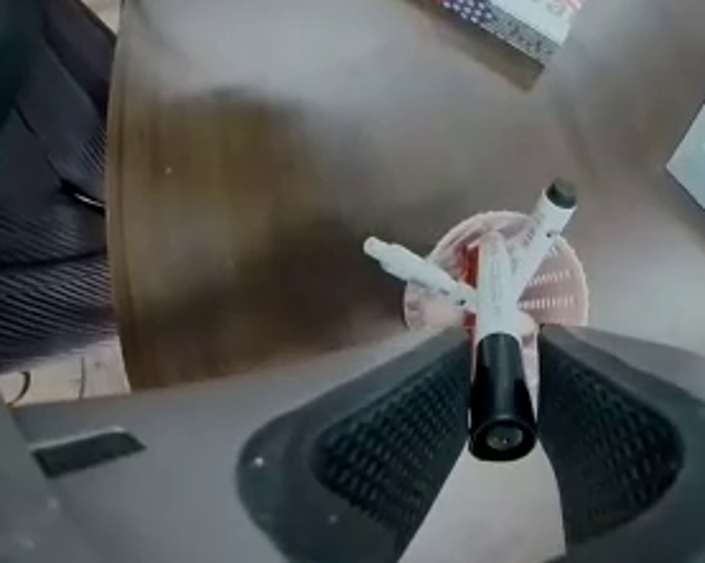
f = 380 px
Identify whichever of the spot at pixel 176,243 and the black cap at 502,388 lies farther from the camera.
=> the spot at pixel 176,243
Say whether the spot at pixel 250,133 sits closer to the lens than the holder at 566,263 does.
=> no
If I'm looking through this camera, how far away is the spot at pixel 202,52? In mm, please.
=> 300 millimeters
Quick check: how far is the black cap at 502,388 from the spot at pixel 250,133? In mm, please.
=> 259 millimeters
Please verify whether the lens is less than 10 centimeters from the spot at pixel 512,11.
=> no
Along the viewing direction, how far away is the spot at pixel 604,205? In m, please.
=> 0.280 meters
